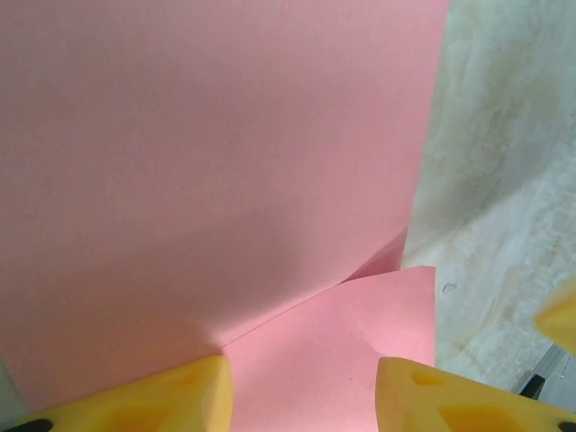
Q1. Answer this for the image: the pink paper seen at (195, 137) closer to the camera than the table seen at (541, 113)?
1: No
2: Yes
A1. 2

Q2. What's the z-distance of the surface at (463, 401) from the camera?
1: 14.2 cm
2: 7.0 cm
A2. 2

Q3. depth from camera for the surface at (373, 413)
1: 49.8 cm
2: 19.1 cm
3: 11.9 cm
4: 30.9 cm
A3. 3

